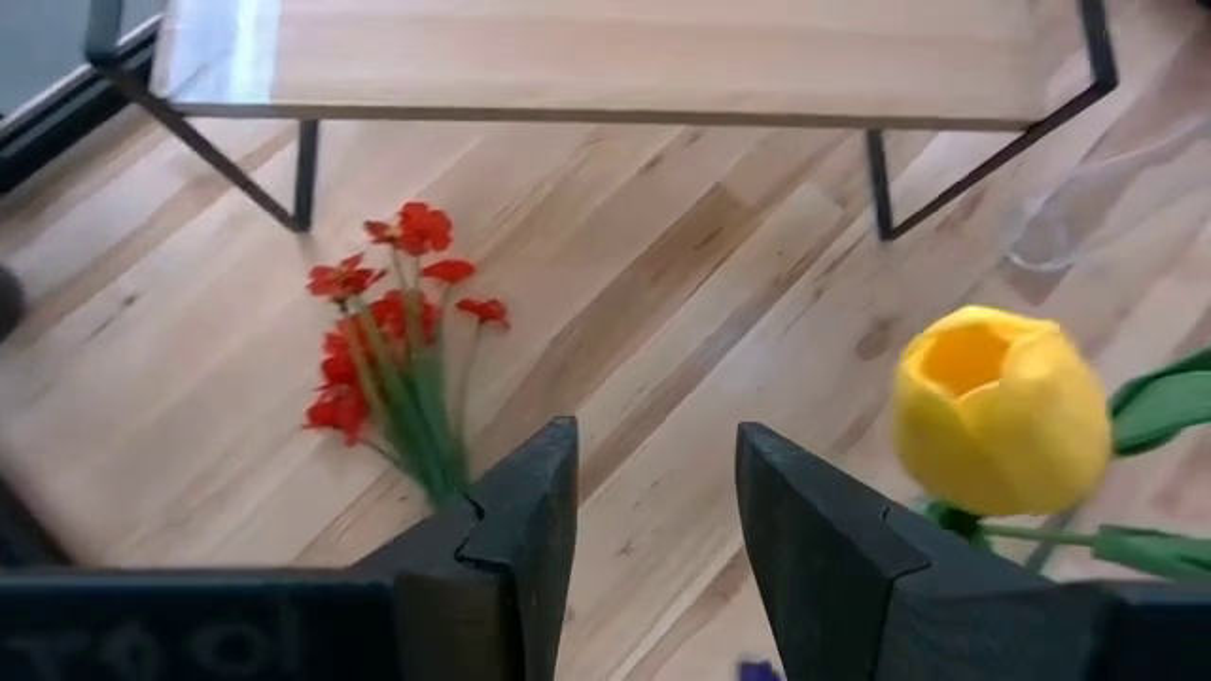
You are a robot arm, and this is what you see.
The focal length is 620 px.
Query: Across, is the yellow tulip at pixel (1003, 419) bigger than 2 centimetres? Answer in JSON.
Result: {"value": true}
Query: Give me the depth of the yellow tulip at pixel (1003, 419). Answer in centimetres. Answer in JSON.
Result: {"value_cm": 9}
